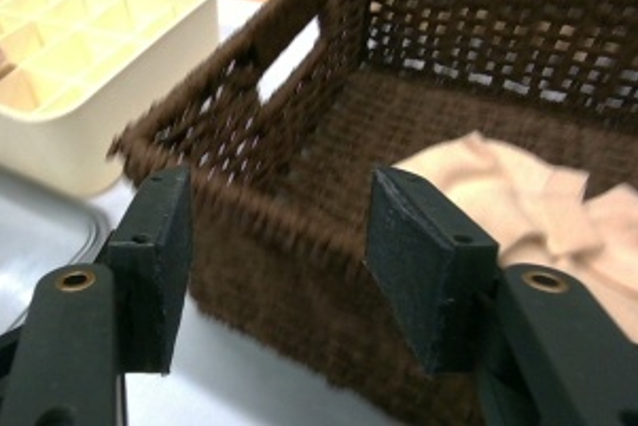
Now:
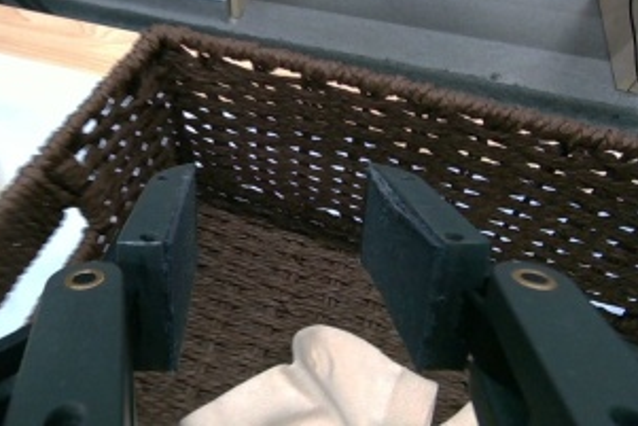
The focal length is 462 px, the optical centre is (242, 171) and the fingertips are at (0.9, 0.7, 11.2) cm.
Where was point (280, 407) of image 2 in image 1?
[459, 163]
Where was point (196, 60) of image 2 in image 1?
out of view
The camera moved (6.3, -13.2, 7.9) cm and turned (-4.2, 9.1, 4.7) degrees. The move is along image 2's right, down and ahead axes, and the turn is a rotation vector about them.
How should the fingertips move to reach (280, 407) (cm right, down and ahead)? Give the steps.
In image 1: (459, 163)
Lens distortion: small
With the camera's turn undone = (459, 163) rotated by (4.2, -9.1, -4.7) degrees = (373, 117)
Shift in y = 117 − 407 = -290 px
Pixels from centre = 117 − 171 = -54 px
Depth = (focal length × move down − pixels from centre × move ahead) / shift = (462 × (-13.2) − (-54) × 7.9) / (-290) = (-6098.4 − (-426.6)) / (-290) = -5671.8 / (-290) = 19.6 cm
Right of the camera = (x − centre x) × depth / focal length = (280 − 242) × 19.6 / 462 = 1.6 cm
Down from the camera = (y − centre y) × depth / focal length = (407 − 171) × 19.6 / 462 = 10.0 cm
Offset = (right, down, depth) − fingertips = (1.6, 10.0, 19.6) − (0.9, 0.7, 11.2) = (0.7, 9.3, 8.4) cm
Is that point where the fingertips would close? no
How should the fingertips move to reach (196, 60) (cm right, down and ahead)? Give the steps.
In image 1: out of view, so can't triangulate
Depth by eye ≈ 22.5 cm
Right of the camera = (x − centre x) × depth / focal length = (196 − 242) × 22.5 / 462 = -2.2 cm
Down from the camera = (y − centre y) × depth / focal length = (60 − 171) × 22.5 / 462 = -5.4 cm
Offset = (right, down, depth) − fingertips = (-2.2, -5.4, 22.5) − (0.9, 0.7, 11.2) = (-3.1, -6.1, 11.3) cm
Is that point where the fingertips would close? no
